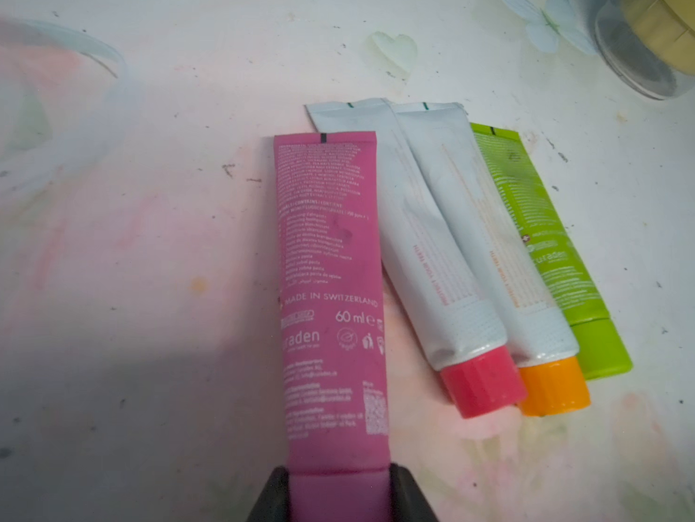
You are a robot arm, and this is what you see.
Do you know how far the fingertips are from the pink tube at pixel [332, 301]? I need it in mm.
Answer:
Around 46 mm.
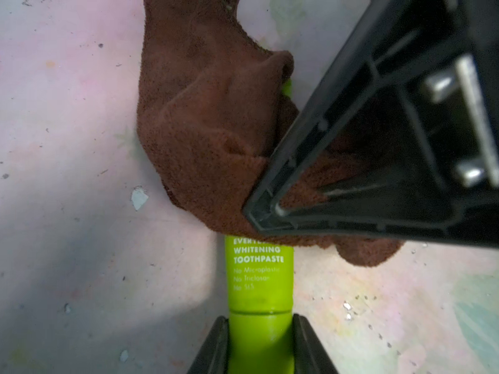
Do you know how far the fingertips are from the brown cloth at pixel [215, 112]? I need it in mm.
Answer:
Around 100 mm.
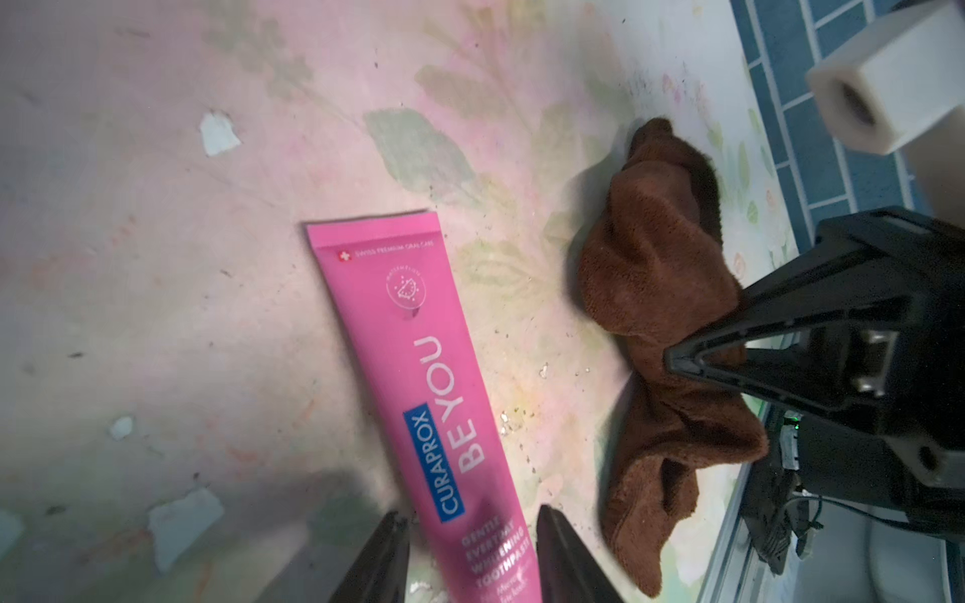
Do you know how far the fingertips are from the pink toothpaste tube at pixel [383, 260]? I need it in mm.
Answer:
Around 73 mm.
